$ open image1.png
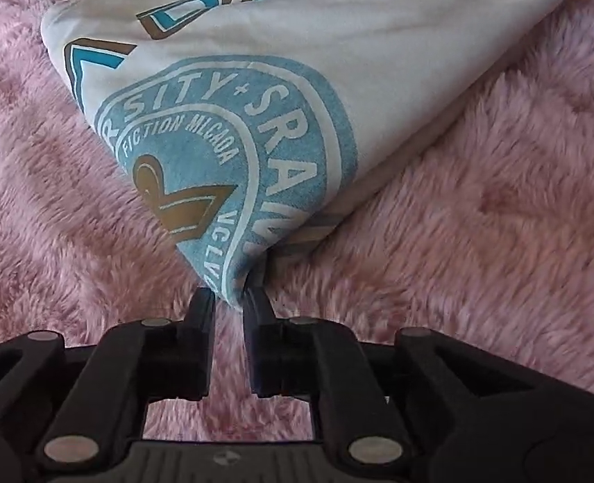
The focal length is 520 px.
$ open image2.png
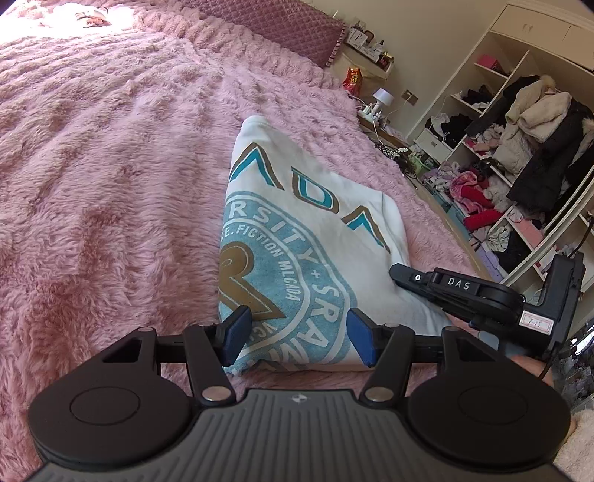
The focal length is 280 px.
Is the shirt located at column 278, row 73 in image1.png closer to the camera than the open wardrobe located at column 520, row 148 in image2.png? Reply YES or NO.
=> YES
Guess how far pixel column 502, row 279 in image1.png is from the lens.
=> 7 in
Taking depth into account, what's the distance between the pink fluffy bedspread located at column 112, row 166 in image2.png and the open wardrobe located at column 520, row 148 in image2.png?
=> 92 in
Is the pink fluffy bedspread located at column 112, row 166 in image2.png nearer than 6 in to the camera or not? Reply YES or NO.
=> NO
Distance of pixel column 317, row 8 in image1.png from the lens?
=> 10 in
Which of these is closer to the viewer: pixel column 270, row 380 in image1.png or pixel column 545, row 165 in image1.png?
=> pixel column 270, row 380 in image1.png
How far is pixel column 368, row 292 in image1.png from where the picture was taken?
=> 7 in
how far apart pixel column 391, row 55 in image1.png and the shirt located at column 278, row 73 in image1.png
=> 2 in
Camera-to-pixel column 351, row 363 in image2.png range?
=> 7 in
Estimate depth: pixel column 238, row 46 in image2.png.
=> 44 in
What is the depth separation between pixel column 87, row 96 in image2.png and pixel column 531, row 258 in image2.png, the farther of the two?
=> 42 in
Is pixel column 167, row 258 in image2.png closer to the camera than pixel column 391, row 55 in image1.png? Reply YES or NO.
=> YES
